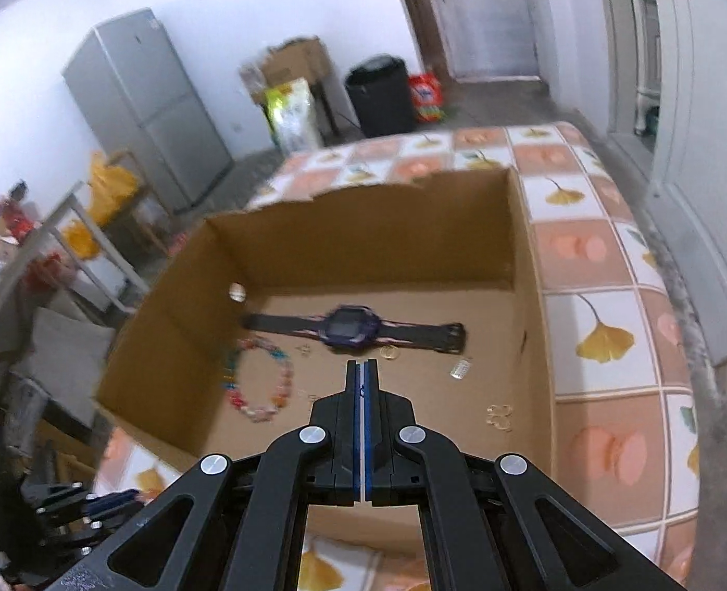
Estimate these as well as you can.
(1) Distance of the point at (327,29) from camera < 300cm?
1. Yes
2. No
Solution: 1. Yes
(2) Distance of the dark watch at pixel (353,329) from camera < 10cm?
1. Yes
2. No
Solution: 2. No
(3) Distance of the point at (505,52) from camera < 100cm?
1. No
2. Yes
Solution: 1. No
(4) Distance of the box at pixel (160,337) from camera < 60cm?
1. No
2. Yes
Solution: 2. Yes
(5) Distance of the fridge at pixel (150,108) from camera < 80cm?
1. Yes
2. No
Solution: 2. No
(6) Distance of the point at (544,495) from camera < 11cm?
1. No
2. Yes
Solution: 2. Yes
